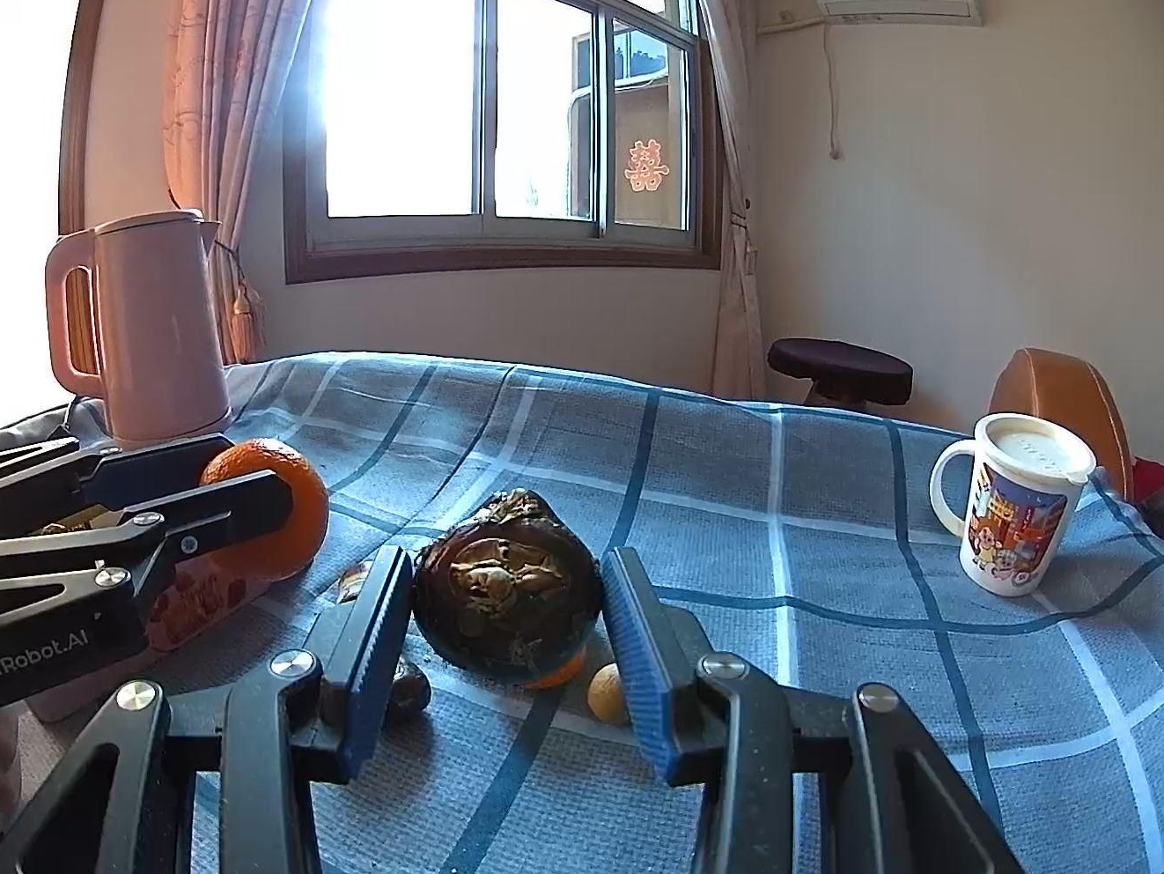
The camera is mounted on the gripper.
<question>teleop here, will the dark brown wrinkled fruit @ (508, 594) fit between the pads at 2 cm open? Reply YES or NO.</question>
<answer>NO.</answer>
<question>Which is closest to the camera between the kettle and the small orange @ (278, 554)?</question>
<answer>small orange</answer>
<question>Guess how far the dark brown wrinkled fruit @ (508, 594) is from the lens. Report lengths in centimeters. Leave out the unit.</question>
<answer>11</answer>
